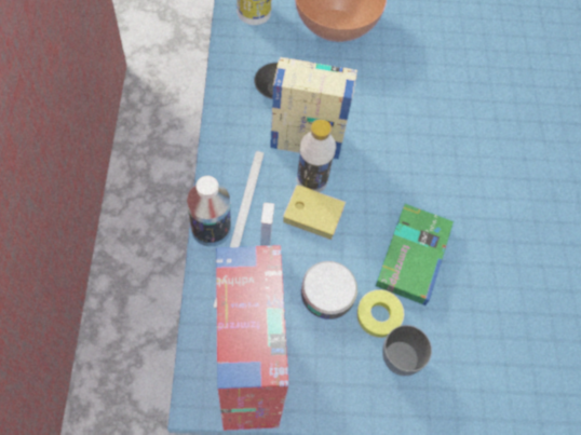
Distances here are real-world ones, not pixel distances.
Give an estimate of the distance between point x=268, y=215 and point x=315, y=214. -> roughly 0.138 meters
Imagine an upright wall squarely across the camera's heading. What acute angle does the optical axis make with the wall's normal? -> roughly 63 degrees
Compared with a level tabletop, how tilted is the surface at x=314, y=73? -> roughly 0 degrees
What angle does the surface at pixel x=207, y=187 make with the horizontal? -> roughly 1 degree
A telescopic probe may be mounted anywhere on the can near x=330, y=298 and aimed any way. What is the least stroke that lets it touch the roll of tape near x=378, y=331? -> roughly 0.008 meters
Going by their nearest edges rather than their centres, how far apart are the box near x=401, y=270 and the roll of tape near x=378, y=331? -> roughly 0.009 meters
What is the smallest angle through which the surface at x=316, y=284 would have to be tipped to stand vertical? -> roughly 90 degrees
